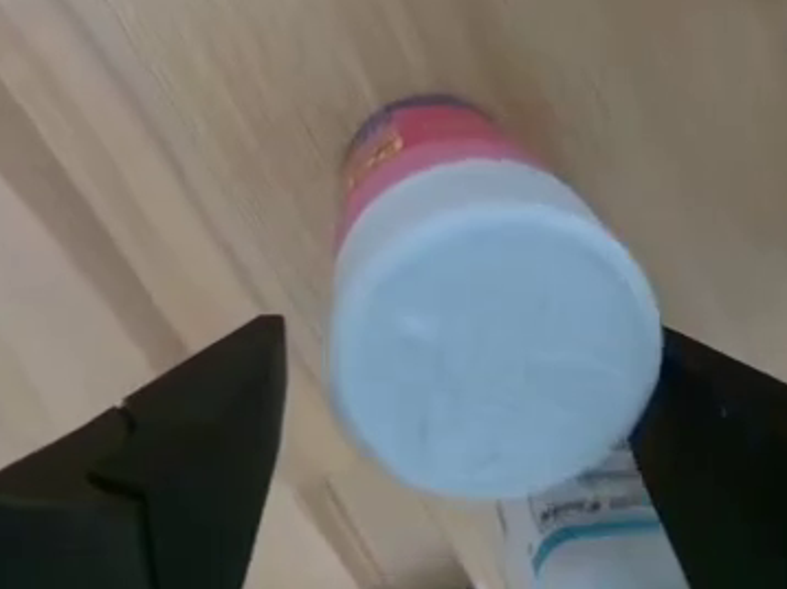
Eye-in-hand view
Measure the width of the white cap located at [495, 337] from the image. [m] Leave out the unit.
0.036

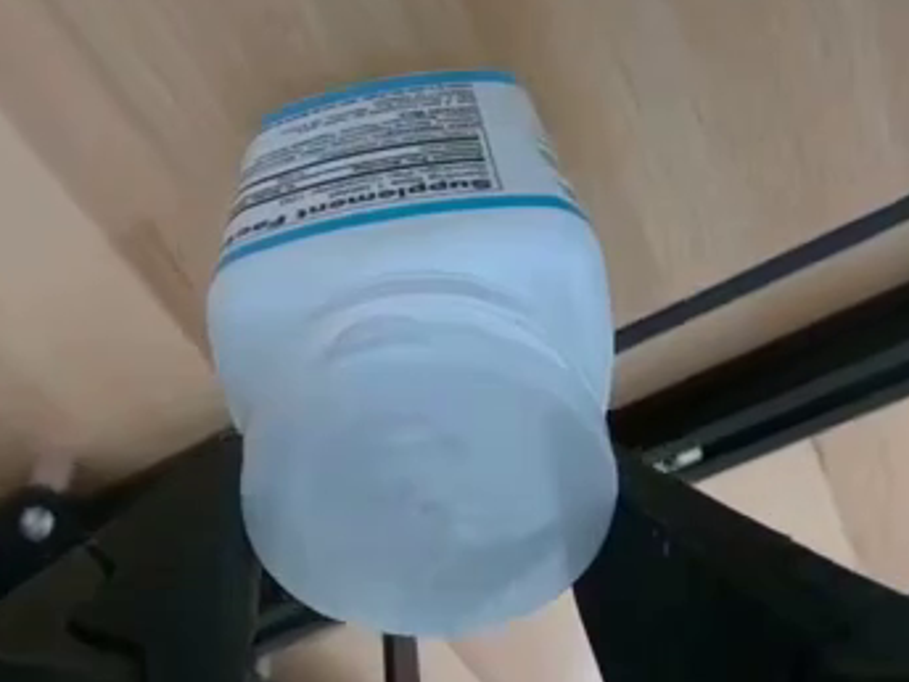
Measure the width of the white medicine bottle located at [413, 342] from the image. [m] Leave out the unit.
0.047

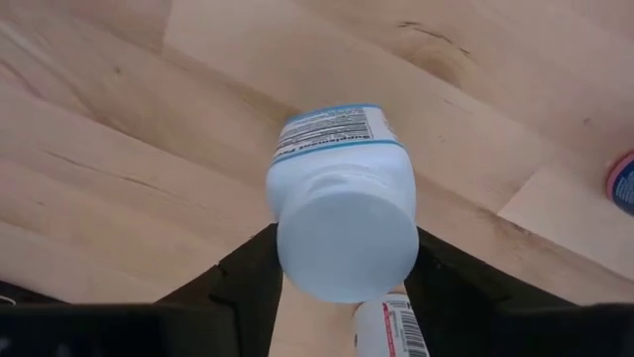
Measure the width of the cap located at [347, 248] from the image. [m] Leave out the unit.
0.037

